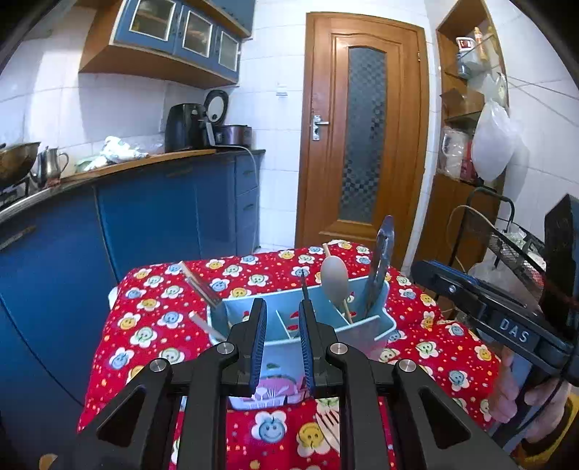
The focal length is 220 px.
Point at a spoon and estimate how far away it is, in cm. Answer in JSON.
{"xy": [335, 280], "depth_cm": 21.3}
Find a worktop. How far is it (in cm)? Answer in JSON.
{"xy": [152, 311], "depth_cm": 29.9}
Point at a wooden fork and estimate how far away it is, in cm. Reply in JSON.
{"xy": [331, 428], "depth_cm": 16.3}
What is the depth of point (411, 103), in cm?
107.0
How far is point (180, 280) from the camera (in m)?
0.39
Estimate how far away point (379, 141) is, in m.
1.26
